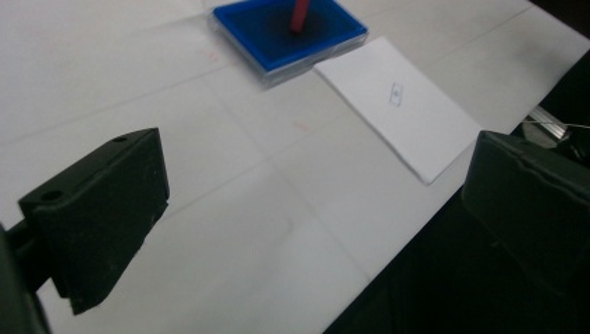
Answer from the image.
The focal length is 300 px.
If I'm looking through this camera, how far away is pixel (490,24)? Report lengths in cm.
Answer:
About 42 cm.
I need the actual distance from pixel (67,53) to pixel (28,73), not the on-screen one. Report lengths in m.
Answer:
About 0.03 m.
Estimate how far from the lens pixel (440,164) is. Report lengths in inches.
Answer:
About 10 in.
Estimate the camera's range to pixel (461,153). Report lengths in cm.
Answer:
About 27 cm.
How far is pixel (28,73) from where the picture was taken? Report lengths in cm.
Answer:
About 21 cm.
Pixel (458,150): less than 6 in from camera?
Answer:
No.
